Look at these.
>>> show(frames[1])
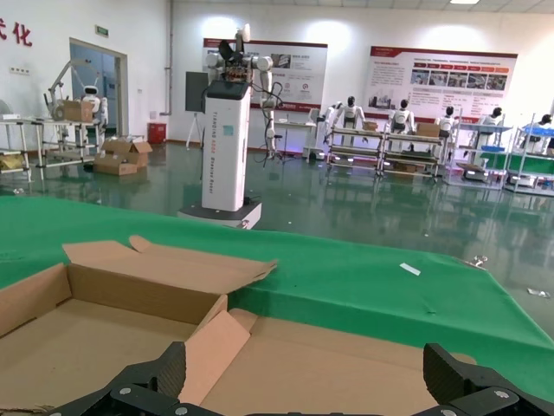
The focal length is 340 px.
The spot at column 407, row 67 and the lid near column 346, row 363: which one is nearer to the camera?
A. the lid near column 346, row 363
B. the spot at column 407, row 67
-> A
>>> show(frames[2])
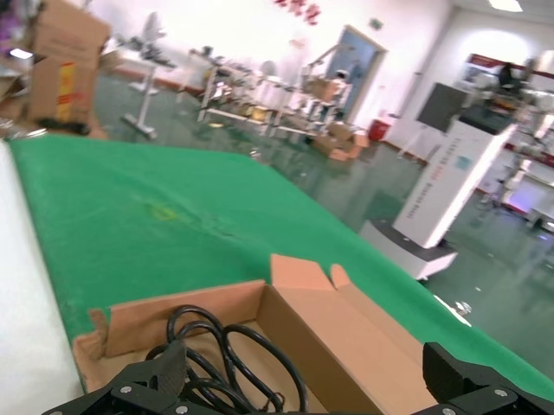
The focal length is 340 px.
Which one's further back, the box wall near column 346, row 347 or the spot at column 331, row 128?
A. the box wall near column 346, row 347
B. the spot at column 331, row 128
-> B
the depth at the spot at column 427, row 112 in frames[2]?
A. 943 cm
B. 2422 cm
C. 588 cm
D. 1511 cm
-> C
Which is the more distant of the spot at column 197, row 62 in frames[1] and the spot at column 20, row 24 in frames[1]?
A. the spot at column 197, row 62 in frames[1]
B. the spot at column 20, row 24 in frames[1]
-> A
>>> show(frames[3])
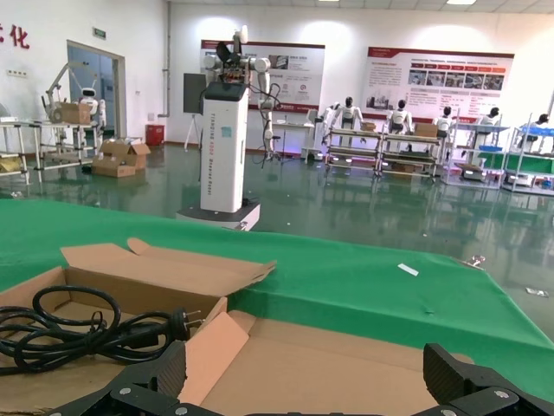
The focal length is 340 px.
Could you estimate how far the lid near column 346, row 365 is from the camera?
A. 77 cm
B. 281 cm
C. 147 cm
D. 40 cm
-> D
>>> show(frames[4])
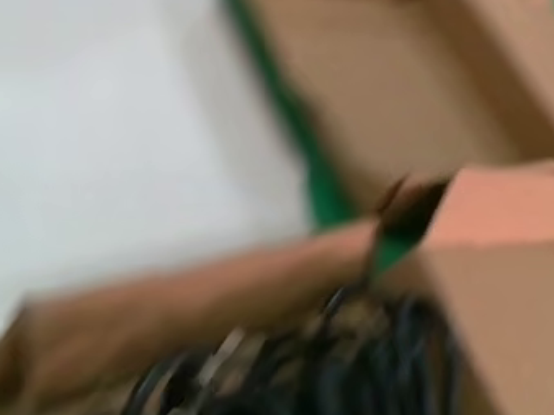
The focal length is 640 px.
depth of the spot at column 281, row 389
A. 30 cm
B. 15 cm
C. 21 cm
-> A
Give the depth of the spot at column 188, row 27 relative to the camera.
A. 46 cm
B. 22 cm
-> A
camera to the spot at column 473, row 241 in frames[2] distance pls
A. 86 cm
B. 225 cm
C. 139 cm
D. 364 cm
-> D
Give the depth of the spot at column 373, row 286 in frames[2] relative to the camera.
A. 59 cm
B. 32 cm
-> A
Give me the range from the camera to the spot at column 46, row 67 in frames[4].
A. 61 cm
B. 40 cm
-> B
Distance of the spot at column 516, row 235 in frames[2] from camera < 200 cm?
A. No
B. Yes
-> A
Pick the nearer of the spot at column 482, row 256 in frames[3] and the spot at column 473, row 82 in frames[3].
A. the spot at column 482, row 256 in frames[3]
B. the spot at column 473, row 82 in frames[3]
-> A
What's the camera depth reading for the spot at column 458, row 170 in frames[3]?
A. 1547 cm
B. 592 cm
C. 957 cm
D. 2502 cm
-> B
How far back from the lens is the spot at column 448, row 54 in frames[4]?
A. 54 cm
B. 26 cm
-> A
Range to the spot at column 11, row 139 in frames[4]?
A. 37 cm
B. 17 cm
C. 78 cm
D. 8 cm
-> A
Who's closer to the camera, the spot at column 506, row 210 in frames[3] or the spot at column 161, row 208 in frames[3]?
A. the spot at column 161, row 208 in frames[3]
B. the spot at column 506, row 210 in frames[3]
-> A
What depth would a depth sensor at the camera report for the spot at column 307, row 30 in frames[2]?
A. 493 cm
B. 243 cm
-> A
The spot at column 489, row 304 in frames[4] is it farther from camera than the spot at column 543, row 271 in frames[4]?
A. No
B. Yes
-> A
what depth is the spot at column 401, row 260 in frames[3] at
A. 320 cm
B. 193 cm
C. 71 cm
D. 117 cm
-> C
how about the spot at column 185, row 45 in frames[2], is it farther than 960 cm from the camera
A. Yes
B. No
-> B
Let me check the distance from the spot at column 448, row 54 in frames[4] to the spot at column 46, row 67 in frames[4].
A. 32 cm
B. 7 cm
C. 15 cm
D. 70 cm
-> A
